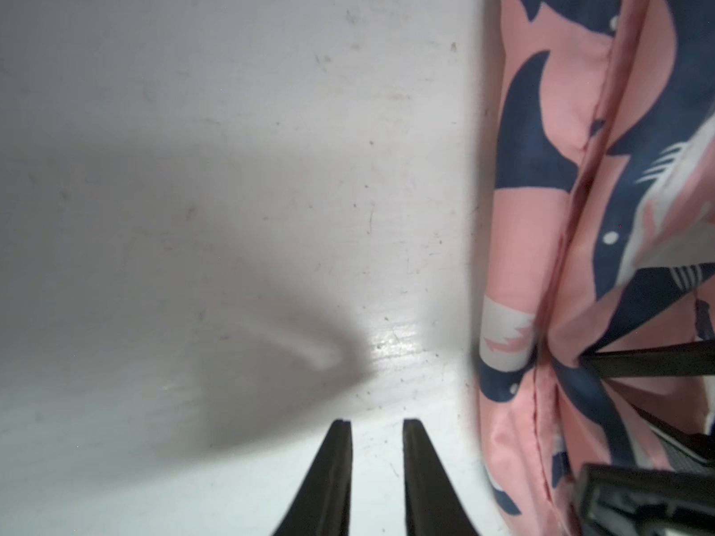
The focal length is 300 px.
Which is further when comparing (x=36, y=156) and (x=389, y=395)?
(x=389, y=395)

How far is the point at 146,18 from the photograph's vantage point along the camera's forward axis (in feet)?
0.258

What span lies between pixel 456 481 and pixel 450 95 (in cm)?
15.0

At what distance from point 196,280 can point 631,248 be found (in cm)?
14.3

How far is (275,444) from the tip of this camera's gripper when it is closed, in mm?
40

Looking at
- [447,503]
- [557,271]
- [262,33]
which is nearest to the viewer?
[447,503]

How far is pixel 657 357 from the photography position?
0.108 m

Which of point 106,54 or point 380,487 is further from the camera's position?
point 380,487

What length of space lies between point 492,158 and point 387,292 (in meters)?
0.058

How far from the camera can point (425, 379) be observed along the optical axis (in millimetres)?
119

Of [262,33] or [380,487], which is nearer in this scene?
[262,33]

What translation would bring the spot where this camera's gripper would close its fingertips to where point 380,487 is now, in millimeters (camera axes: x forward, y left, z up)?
(29, -2, -36)

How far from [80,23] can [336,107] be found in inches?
2.45

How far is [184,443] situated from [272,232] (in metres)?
0.070

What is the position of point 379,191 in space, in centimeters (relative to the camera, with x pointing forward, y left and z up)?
(9.7, -0.8, 2.4)

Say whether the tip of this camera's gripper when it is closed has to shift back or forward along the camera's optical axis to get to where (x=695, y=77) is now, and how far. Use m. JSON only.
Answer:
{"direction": "back", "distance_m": 0.026}

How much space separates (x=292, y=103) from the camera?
3.46 inches

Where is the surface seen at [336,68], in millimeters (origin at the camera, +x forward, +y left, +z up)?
(88, 6, 55)

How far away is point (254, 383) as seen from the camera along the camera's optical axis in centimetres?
10.4

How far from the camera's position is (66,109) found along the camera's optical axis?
79mm

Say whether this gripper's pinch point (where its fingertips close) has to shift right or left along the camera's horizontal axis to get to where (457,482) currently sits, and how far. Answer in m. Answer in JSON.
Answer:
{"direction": "right", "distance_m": 0.038}

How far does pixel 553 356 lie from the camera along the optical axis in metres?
0.120

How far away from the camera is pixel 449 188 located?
0.334ft

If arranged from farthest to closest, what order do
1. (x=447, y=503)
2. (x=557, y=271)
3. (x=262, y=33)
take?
(x=557, y=271), (x=262, y=33), (x=447, y=503)

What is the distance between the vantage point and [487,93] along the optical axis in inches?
3.80

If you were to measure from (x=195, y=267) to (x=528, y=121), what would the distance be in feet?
0.351

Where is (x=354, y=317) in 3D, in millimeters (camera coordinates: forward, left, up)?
(106, 1, -16)
